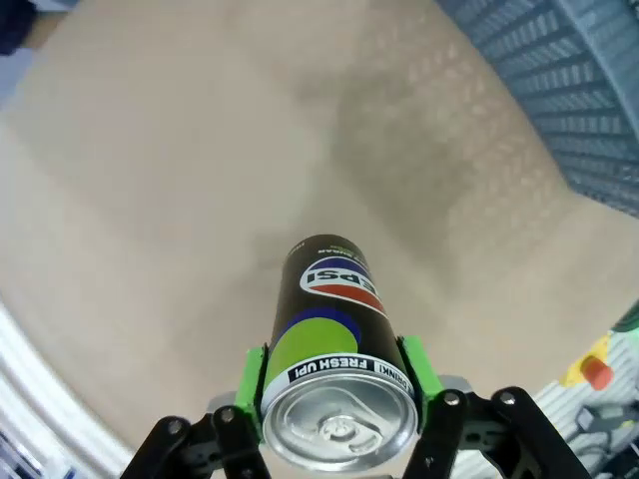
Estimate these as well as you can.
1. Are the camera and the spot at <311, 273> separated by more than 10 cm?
yes
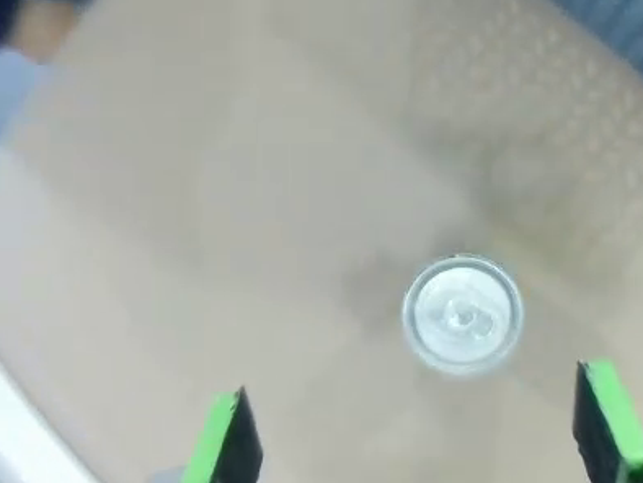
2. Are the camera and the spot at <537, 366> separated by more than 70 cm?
no
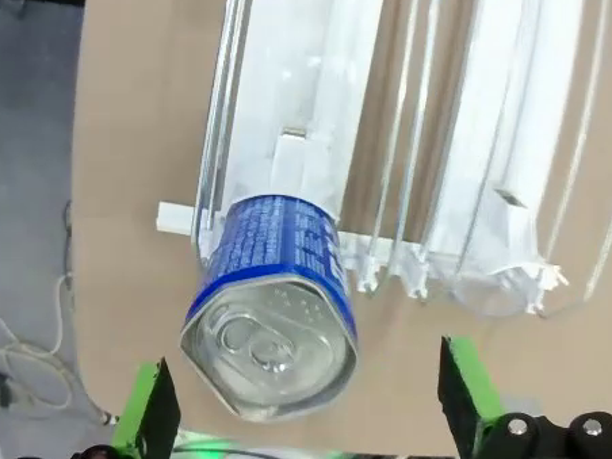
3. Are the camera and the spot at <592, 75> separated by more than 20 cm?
yes
